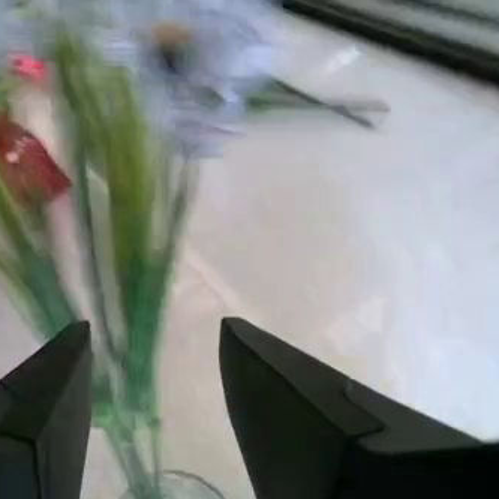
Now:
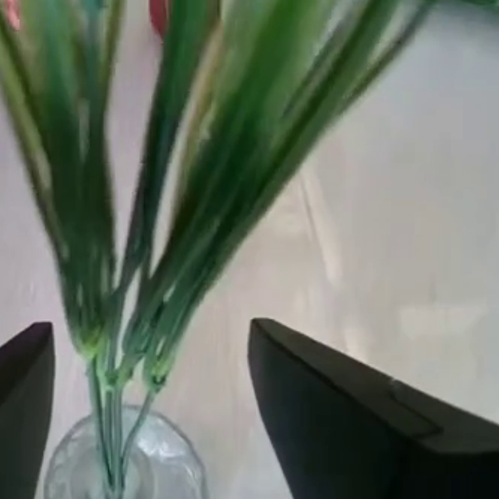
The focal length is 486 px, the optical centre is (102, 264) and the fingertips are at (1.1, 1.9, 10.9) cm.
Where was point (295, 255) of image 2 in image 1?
[212, 321]
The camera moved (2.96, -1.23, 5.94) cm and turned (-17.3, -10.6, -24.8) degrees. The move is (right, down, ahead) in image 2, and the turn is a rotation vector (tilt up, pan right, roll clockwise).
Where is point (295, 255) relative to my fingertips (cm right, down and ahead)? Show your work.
Same point in image 1: (212, 321)
Lens distortion: small
With the camera's turn undone = (212, 321) rotated by (17.3, 10.6, 24.8) degrees = (304, 240)
Shift in y = 240 - 255 = -15 px
Pixels from centre = 240 - 264 = -24 px
Depth = (focal length * move down - pixels from centre * move ahead) / shift = (486 * (-1.23) - (-24) * 5.94) / (-15) = (-597.78 - (-142.56)) / (-15) = -455.22 / (-15) = 30.3 cm
Right of the camera = (x - centre x) * depth / focal length = (295 - 102) * 30.3 / 486 = 12.0 cm
Down from the camera = (y - centre y) * depth / focal length = (255 - 264) * 30.3 / 486 = -0.6 cm
Offset = (right, down, depth) - fingertips = (12.0, -0.6, 30.3) - (1.1, 1.9, 10.9) = (10.9, -2.5, 19.4) cm
Between the fingers? no
